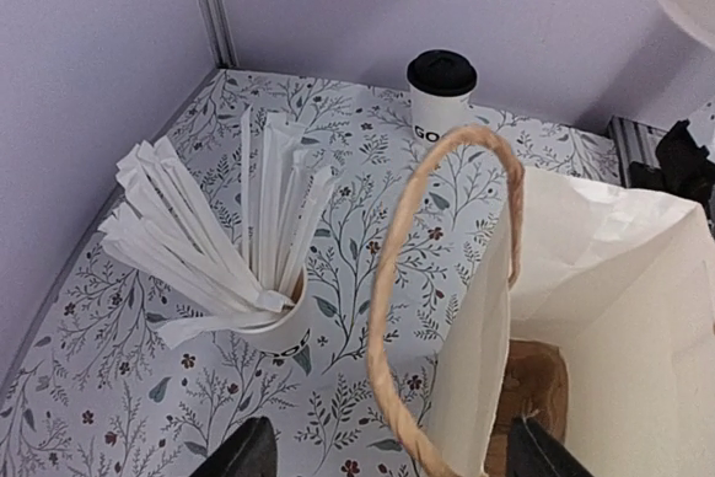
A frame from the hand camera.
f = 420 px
Q1. The bag near 621,285 right of the gripper? Write 1 for yes and 0 for no.
A1. 1

Q2. Tell me the along-axis distance from the gripper's tips to the bag near 621,285. (in meters)
A2. The bag near 621,285: 0.148 meters.

